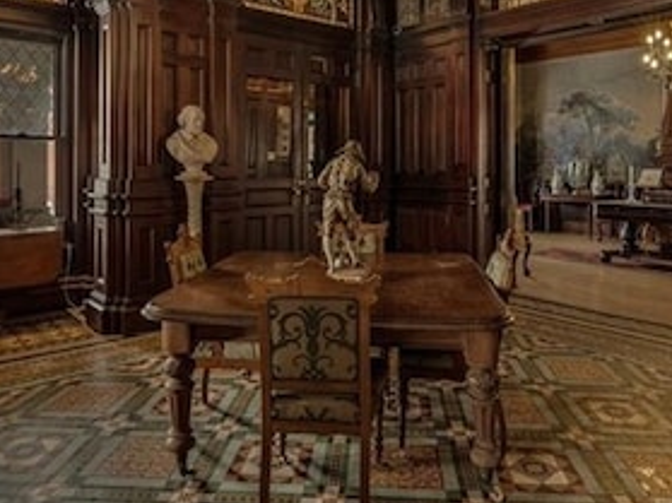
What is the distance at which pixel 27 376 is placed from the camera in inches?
168

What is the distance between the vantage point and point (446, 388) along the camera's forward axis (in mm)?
4058

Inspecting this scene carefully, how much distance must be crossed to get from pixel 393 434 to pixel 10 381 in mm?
2646

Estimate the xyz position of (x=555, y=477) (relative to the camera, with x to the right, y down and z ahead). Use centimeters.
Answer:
(104, 103, 293)

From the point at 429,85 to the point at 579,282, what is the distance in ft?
10.7

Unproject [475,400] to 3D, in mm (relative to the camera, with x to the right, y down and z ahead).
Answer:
(626, 633, 2722)

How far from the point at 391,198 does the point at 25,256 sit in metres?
4.07

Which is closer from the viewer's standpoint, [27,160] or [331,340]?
[331,340]

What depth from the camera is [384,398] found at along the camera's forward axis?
3395 millimetres

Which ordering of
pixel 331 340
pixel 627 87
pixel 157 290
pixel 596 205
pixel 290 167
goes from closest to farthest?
pixel 331 340
pixel 157 290
pixel 290 167
pixel 596 205
pixel 627 87

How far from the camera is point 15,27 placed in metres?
5.67

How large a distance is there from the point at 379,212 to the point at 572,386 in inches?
145

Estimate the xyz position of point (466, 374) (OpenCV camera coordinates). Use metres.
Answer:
(0.64, 0.57, 2.97)

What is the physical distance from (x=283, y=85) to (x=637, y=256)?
650 cm

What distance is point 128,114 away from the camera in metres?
5.14

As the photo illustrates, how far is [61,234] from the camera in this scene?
5.58 meters

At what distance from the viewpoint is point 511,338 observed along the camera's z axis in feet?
16.9

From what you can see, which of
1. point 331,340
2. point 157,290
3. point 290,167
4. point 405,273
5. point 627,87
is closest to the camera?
point 331,340

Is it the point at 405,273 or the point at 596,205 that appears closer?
the point at 405,273

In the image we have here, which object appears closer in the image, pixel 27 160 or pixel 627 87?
pixel 27 160

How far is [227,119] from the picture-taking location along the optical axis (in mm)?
5813

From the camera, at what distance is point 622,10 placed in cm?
500

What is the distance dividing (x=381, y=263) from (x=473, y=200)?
3279 mm
